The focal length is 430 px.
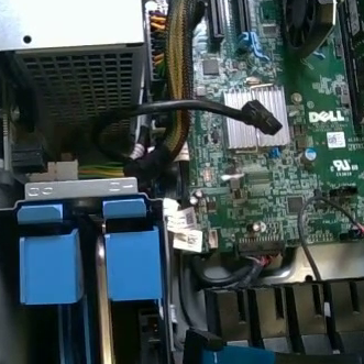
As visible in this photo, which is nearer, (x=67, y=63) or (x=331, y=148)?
(x=67, y=63)

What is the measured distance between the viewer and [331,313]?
0.787ft

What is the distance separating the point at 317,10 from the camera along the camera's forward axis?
0.912 feet

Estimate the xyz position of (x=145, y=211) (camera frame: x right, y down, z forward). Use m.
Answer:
(-0.014, 0.012, 0.166)

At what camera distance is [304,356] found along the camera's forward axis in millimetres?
146

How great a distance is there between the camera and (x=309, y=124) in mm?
338

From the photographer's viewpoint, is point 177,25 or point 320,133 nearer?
point 177,25

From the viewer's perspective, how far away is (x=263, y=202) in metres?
0.323

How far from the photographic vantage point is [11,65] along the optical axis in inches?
6.96

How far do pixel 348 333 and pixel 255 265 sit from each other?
79 mm

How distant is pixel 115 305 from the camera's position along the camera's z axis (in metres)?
0.169

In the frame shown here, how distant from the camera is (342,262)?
0.339 metres

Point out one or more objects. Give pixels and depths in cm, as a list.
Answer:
- drive carriers (133, 266): 16.7 cm

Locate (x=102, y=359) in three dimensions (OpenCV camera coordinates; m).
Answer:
(-0.032, 0.071, 0.168)

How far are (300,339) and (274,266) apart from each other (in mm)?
100

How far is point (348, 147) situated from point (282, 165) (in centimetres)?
5.3

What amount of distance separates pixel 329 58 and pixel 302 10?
0.065 meters

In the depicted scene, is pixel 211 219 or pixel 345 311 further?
pixel 211 219
